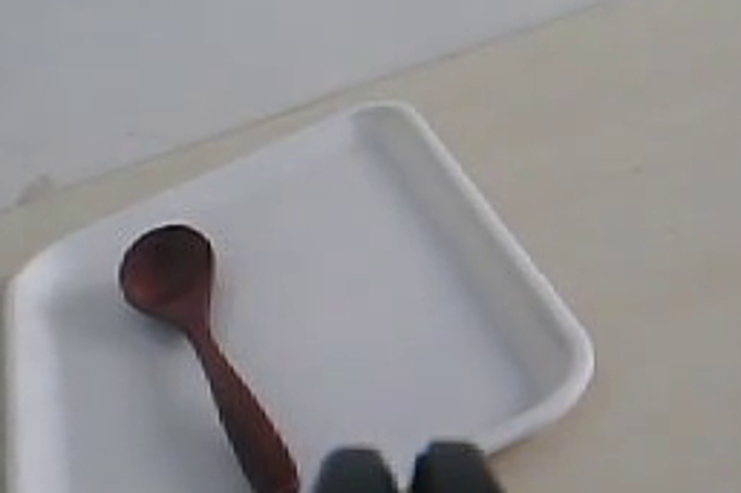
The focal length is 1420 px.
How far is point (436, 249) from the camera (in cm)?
54.3
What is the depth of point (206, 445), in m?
0.49
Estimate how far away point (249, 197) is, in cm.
63.3
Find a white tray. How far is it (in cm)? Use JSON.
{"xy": [387, 315], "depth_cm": 51.7}
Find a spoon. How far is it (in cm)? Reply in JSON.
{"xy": [168, 269], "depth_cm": 57.2}
